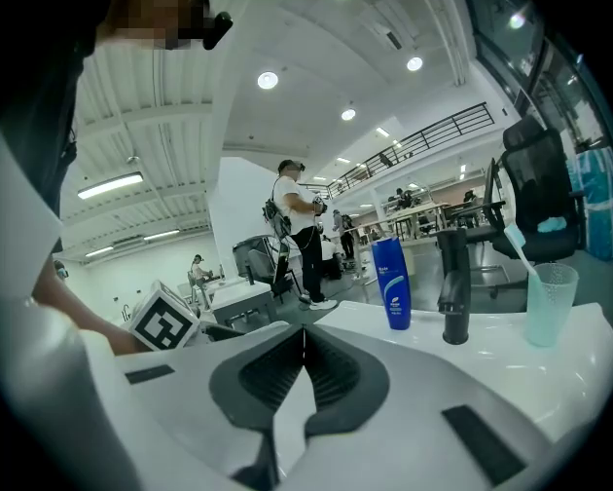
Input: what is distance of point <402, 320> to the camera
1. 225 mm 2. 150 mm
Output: 1
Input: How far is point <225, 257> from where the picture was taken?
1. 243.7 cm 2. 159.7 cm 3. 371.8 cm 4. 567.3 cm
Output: 1
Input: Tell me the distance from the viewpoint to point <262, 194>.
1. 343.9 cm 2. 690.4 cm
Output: 1
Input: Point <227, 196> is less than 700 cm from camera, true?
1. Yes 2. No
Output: 1
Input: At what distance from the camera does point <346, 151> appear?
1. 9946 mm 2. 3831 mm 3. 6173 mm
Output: 3
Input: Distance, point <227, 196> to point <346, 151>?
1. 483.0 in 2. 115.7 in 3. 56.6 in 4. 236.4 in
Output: 4
